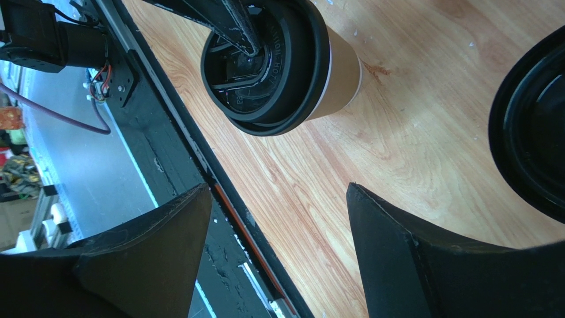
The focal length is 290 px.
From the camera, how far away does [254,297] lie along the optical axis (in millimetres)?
344

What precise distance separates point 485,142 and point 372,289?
148 mm

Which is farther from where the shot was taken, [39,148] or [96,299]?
[39,148]

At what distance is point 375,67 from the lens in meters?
0.227

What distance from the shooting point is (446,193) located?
21.0cm

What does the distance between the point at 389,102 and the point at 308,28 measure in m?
0.109

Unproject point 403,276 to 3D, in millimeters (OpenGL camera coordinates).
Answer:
(35, -34, -80)

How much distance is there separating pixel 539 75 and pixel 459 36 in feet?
0.294

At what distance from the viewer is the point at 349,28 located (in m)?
0.234

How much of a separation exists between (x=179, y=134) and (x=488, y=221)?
353mm

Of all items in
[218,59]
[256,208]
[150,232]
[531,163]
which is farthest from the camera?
[256,208]

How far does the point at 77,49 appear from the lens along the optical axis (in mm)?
413

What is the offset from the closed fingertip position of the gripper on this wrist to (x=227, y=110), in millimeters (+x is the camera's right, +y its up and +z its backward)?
(-31, 47, -27)

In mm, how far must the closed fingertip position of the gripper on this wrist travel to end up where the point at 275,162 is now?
152

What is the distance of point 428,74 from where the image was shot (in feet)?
0.675

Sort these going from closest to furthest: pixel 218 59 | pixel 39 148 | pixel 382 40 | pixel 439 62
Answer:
pixel 218 59 < pixel 439 62 < pixel 382 40 < pixel 39 148

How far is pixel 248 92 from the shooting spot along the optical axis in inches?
6.55

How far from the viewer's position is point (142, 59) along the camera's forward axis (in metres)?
0.423

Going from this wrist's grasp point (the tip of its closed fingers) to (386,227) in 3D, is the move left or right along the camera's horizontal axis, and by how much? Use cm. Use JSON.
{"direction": "right", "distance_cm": 3.6}

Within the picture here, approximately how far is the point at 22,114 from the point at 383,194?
3.329 ft

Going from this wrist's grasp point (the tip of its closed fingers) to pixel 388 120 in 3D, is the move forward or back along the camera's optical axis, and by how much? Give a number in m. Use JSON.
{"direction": "forward", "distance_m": 0.078}

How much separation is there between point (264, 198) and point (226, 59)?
0.579 ft

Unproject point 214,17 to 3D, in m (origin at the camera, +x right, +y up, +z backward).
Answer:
(-0.033, 0.073, -0.147)

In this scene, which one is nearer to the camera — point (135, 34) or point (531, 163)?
point (531, 163)

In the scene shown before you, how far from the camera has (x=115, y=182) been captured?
518 millimetres

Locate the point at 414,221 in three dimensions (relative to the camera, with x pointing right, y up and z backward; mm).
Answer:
(44, -21, -91)

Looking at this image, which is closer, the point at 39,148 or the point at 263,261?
the point at 263,261
